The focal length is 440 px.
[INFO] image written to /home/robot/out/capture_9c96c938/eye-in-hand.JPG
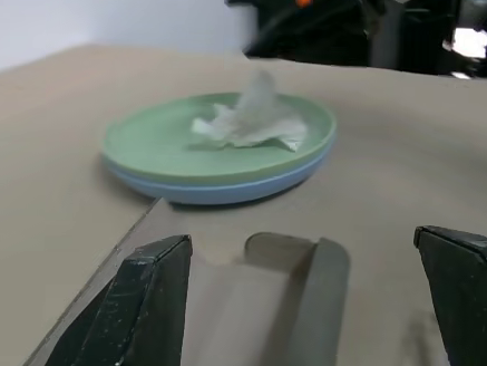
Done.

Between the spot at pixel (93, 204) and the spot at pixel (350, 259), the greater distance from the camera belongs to the spot at pixel (93, 204).
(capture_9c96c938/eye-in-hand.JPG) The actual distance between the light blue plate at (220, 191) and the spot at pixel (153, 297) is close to 228mm.
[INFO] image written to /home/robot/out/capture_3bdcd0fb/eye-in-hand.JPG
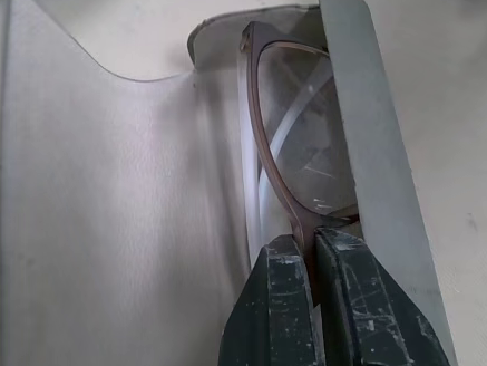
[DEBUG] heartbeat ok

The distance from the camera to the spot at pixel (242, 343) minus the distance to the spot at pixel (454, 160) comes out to -72mm.
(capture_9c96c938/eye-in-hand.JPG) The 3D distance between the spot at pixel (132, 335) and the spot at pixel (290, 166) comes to 252mm.
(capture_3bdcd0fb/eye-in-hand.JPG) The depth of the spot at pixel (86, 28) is 158mm.
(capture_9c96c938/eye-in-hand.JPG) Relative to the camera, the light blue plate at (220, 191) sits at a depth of 300mm.
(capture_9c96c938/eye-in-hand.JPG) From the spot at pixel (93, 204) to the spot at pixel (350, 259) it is 188mm.
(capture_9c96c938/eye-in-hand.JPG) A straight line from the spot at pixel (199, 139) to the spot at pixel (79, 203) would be 114mm long.
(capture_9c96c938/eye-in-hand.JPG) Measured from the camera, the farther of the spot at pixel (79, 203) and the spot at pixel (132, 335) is the spot at pixel (79, 203).
